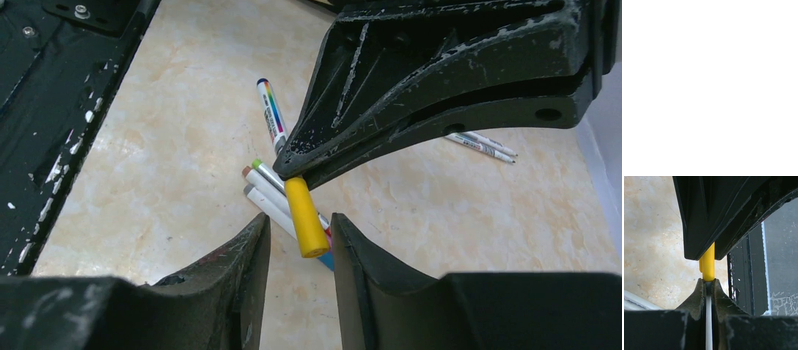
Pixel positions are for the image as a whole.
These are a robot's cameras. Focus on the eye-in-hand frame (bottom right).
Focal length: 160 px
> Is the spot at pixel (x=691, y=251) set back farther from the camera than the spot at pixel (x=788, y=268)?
No
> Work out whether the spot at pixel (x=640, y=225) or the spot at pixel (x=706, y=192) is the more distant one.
spot at pixel (x=640, y=225)
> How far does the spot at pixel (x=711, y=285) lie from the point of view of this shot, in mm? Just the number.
125
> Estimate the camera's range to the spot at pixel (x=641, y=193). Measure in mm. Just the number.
273
